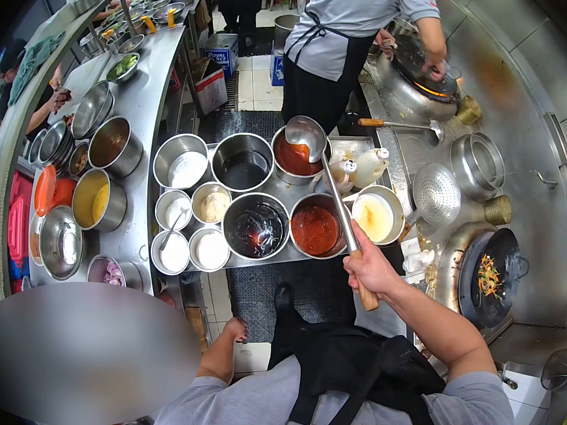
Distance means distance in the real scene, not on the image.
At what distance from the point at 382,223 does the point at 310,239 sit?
23.6 centimetres

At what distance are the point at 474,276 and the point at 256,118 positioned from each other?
1749 mm

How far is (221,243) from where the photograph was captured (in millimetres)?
627

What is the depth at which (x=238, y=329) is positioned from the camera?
608mm

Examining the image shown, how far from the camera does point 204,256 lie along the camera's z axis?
1.976ft

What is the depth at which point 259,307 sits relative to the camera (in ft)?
4.44

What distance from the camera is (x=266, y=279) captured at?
1386 mm

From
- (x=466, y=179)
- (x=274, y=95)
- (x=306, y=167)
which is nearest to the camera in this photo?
(x=306, y=167)

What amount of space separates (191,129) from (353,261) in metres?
1.39

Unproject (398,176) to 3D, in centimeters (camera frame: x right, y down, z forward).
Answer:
(43.0, -13.7, 74.7)

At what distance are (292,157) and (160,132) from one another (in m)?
0.77

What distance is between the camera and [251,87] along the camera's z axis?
169.1 cm

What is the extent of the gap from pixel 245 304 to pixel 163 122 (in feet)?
3.89

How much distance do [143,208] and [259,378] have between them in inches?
21.91

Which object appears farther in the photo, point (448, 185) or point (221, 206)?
point (448, 185)

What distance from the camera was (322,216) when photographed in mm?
670

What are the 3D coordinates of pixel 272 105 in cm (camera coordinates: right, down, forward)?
(-10.5, -86.0, 163.8)

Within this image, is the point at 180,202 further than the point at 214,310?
No

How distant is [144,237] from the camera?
554 millimetres

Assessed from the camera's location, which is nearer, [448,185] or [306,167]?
[306,167]

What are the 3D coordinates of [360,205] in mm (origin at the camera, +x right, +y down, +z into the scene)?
(240, -22, 665)

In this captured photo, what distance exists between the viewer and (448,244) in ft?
2.49

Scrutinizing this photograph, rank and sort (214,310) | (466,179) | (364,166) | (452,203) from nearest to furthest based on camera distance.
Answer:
1. (364,166)
2. (452,203)
3. (466,179)
4. (214,310)
